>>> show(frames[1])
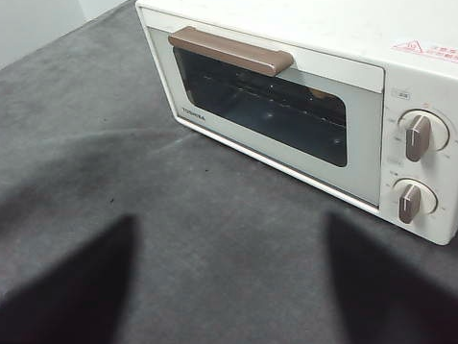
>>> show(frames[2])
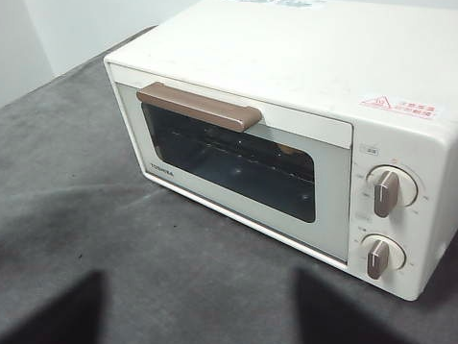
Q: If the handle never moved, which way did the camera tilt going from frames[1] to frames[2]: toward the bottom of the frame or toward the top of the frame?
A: Toward the top of the frame.
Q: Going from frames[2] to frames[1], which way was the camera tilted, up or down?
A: Down.
